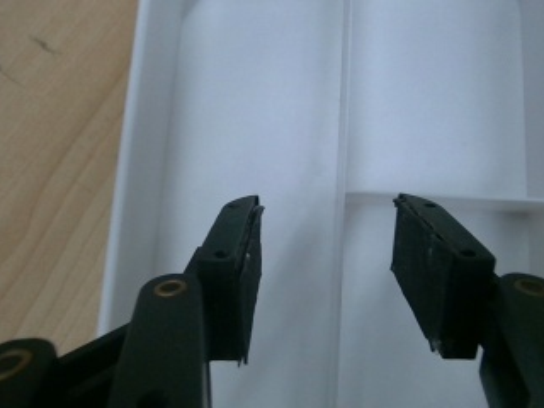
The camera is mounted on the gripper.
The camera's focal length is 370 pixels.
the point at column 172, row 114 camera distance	16.4 cm
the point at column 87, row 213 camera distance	16.0 cm
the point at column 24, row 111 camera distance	17.1 cm
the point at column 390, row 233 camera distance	15.1 cm
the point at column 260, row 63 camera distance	16.3 cm
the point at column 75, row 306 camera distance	15.6 cm
